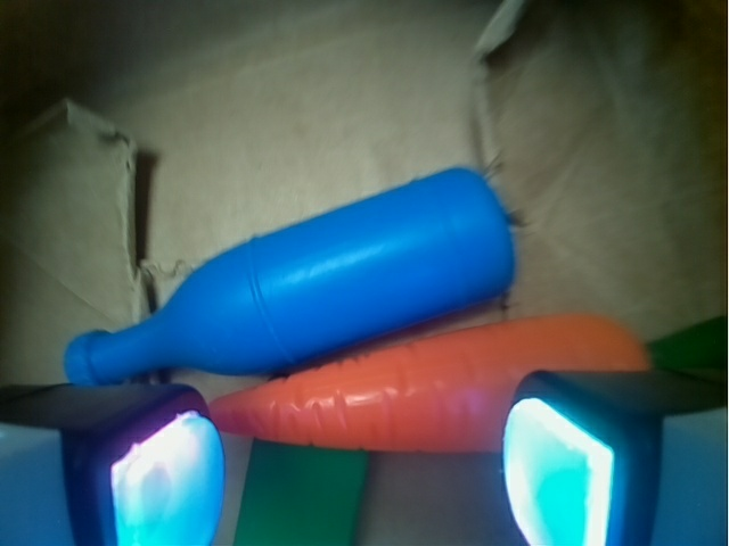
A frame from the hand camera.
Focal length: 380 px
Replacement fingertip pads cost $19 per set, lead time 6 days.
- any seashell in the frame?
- No, there's no seashell in view.
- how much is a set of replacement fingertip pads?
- A set of replacement fingertip pads costs $19.
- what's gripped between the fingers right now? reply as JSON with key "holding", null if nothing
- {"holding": null}
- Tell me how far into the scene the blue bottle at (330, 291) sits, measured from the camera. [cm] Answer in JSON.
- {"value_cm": 8}
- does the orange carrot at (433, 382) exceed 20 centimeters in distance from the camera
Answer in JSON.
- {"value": false}
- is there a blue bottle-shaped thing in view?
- Yes, there's a blue bottle-shaped object lying on its side.
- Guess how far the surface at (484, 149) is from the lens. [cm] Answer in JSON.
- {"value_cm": 11}
